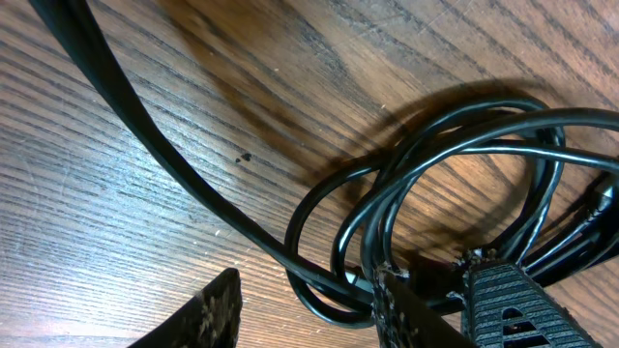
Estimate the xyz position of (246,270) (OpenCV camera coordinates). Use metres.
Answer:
(-0.027, 0.041, 0.134)

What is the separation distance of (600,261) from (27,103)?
0.762ft

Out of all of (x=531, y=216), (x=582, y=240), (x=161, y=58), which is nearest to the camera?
(x=161, y=58)

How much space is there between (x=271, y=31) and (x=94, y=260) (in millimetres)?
106

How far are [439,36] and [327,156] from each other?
1.88 inches

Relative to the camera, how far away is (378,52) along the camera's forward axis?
0.284 feet

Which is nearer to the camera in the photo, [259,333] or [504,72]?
[504,72]

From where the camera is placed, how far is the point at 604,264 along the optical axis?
0.183 m

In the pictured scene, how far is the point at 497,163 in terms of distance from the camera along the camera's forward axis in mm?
120

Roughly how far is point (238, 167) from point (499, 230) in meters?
0.123

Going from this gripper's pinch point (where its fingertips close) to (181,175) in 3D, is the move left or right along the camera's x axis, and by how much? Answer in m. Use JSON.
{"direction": "left", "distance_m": 0.034}

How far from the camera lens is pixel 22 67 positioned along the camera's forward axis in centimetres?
7.5

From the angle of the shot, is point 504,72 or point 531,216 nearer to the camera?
point 504,72

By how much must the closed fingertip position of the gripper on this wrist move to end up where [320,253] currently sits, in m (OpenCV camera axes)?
(0.005, 0.000, 0.040)

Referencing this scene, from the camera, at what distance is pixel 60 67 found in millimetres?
76

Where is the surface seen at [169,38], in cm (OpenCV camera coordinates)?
(-3.4, -3.3, 7.6)

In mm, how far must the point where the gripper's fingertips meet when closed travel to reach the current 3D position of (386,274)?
24

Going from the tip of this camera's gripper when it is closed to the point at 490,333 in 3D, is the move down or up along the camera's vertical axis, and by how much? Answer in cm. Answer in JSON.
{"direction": "down", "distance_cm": 2.2}

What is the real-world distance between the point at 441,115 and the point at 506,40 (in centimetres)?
2.7

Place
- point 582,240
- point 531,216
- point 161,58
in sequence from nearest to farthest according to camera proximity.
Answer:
point 161,58, point 531,216, point 582,240

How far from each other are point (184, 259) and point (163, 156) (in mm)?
60

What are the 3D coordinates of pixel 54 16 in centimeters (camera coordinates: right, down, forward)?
(-5.3, -3.3, 6.5)

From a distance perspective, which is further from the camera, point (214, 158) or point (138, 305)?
point (138, 305)

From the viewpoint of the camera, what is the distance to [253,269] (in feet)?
0.441

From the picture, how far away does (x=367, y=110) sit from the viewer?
9.7cm

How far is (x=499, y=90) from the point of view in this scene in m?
0.100

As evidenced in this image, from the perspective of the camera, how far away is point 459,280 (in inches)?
5.62
